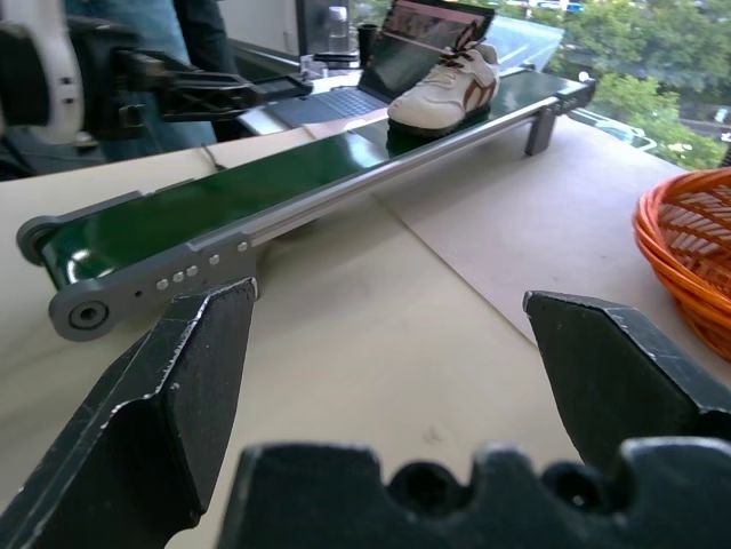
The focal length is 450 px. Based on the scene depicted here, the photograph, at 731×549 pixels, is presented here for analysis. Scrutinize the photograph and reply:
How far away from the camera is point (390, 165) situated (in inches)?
14.36

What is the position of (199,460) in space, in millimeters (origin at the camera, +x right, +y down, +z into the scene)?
(-24, 27, 66)

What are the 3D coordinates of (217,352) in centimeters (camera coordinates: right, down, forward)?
(-2.5, 1.3, 7.7)

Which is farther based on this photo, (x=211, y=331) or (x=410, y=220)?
(x=410, y=220)

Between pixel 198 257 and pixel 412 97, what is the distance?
0.814ft

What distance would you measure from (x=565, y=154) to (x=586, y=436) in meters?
0.503

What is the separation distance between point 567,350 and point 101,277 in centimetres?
23.8

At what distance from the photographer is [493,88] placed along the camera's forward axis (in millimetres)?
443

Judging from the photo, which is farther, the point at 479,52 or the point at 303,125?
the point at 303,125

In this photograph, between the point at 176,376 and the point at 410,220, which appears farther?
the point at 410,220

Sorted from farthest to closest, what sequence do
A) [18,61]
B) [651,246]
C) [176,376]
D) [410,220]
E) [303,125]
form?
[303,125] > [410,220] > [651,246] > [18,61] > [176,376]

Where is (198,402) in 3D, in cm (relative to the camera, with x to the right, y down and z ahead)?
(-2.4, 1.9, 6.7)

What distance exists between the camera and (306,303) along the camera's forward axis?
1.077 feet

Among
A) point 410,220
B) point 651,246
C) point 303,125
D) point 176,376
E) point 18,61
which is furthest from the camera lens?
point 303,125

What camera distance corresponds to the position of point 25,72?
0.695 ft

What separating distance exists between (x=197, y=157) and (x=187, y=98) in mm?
266

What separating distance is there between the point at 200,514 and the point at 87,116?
25.1 centimetres

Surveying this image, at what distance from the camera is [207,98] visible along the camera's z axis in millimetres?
287

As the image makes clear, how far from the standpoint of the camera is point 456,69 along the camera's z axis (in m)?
0.418

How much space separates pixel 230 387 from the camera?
0.083m

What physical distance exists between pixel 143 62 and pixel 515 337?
28.2 cm

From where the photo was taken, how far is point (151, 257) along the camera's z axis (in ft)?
0.852

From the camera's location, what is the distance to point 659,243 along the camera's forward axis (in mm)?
287
